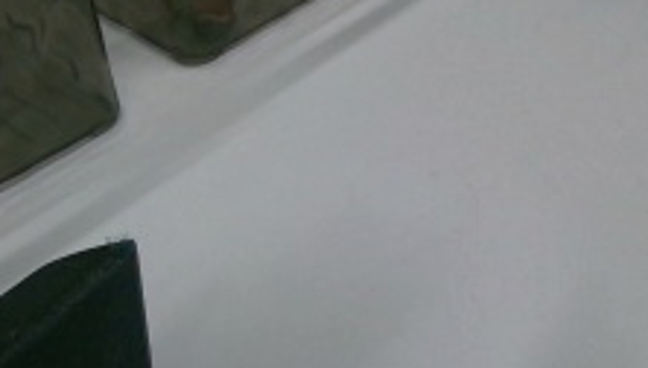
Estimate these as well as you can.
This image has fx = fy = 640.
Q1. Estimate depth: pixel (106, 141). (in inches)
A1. 8.4 inches

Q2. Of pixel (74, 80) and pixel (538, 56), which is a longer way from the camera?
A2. pixel (538, 56)

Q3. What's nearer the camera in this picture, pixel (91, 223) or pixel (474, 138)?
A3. pixel (91, 223)

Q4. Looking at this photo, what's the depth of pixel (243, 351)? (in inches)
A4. 6.3 inches

